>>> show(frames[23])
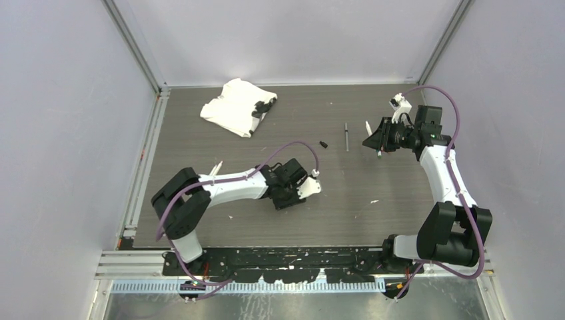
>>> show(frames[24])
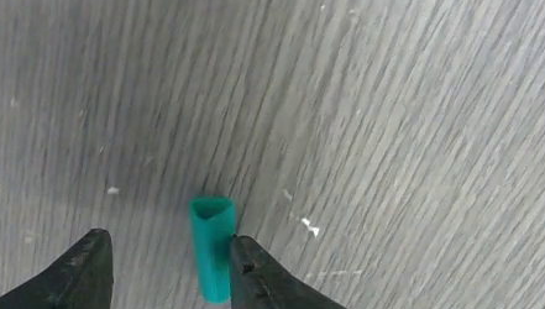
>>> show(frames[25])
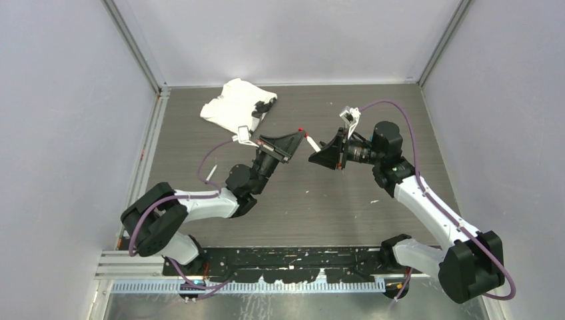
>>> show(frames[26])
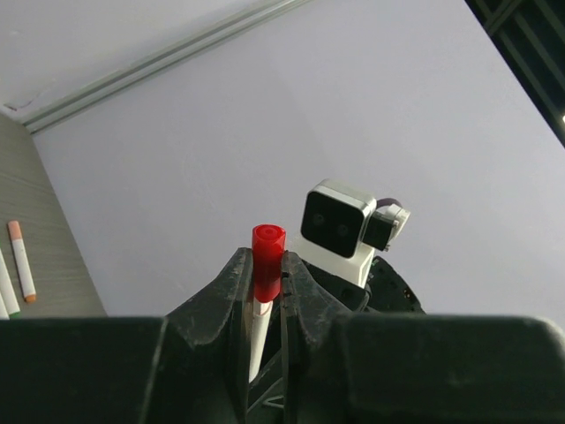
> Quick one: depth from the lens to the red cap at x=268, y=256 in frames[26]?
Around 0.137 m
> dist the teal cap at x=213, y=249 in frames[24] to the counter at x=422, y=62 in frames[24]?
Around 0.071 m
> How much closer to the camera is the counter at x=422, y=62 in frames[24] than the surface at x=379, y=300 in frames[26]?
0.166 m
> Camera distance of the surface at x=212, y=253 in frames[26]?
Around 0.716 m
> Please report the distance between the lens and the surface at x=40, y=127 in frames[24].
Around 0.139 m
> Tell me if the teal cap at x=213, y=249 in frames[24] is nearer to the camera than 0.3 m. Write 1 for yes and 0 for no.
1
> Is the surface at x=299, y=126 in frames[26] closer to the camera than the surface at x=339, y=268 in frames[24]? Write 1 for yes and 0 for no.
0
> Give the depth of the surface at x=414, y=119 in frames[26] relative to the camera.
Around 0.767 m
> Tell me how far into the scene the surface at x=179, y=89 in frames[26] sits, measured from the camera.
Around 0.770 m
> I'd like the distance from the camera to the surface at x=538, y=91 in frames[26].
Around 2.160 m
